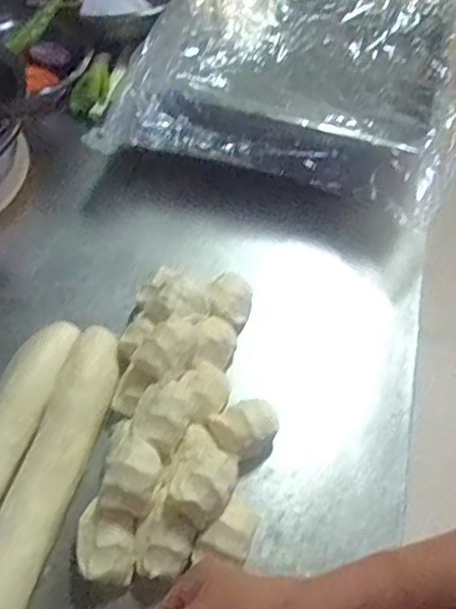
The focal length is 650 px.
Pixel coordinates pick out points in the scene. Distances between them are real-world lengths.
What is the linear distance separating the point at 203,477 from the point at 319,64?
0.575 metres

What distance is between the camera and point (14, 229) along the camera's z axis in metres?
0.837

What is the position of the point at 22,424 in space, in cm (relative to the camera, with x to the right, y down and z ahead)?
(-20.6, 12.1, 66.3)

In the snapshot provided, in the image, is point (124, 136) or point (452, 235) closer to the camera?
point (124, 136)

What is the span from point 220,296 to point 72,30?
1.711 feet

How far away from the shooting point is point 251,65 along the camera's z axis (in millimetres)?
854

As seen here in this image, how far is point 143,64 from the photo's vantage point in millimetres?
791

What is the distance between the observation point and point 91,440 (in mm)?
655

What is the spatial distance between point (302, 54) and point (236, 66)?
101 millimetres

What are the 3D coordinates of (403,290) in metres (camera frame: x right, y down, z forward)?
(0.220, -0.017, 0.816)

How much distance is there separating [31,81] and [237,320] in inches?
17.41

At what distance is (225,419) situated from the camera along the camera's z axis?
64.4 cm

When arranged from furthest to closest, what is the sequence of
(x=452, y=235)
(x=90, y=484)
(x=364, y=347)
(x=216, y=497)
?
(x=452, y=235) → (x=364, y=347) → (x=90, y=484) → (x=216, y=497)

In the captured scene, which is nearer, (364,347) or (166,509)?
(166,509)

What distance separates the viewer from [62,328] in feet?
2.352

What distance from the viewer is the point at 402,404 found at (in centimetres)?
72.7

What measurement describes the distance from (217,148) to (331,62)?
22.4cm

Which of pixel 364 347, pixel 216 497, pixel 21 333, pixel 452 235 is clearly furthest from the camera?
pixel 452 235

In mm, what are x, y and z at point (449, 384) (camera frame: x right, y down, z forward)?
(722, 259, 2140)

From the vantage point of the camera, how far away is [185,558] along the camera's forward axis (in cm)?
58.3

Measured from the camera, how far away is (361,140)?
2.478 feet

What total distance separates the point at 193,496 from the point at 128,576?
0.092m
